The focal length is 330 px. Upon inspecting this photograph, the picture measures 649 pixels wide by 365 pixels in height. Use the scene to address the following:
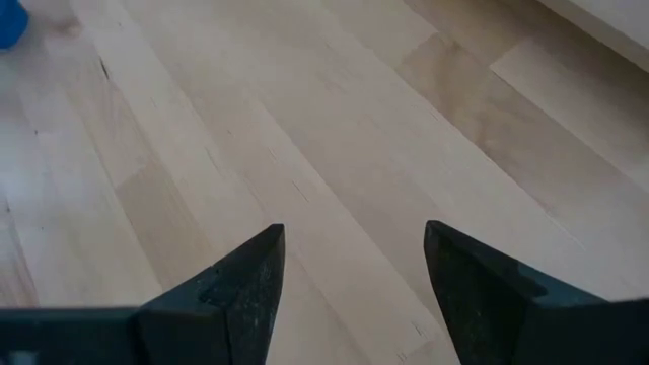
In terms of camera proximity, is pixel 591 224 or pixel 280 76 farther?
pixel 280 76

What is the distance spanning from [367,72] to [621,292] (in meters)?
0.209

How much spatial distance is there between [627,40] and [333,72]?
17.8 centimetres

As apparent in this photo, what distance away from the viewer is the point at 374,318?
0.202m

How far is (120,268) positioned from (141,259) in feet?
0.063

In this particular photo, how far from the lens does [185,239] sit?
9.71 inches

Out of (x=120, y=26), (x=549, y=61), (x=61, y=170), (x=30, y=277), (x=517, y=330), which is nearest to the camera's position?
(x=517, y=330)

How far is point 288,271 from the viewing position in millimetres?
222

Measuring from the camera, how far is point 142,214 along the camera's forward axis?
0.858 feet

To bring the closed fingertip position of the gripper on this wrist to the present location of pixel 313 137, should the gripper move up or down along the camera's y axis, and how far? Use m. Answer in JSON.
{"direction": "up", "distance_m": 0.053}

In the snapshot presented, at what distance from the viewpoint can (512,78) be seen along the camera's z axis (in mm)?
227

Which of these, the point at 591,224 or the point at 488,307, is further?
the point at 591,224

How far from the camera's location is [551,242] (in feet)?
0.632

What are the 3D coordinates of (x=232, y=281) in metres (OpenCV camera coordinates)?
(-0.018, 0.019, 0.065)

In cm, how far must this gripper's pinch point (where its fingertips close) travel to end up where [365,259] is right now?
11.0

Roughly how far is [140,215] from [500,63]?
295 mm

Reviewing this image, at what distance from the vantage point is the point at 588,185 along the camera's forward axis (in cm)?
19.7

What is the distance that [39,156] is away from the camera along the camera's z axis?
30.6cm

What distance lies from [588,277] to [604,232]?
2.8cm

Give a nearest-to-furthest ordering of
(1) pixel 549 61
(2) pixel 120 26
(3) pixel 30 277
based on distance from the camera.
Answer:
(1) pixel 549 61 < (3) pixel 30 277 < (2) pixel 120 26

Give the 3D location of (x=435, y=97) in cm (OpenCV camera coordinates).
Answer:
(8.0, -6.2, 23.5)

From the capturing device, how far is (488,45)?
0.238 m

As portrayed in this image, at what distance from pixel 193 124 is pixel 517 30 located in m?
0.261

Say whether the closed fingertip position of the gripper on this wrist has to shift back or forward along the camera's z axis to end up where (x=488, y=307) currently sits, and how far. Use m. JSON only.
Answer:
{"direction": "back", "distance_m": 0.036}

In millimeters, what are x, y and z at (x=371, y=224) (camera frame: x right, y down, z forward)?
(31, 27, 219)

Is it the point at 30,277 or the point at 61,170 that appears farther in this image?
the point at 61,170

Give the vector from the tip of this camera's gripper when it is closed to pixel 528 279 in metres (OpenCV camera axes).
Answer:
(0.031, 0.001, -0.042)
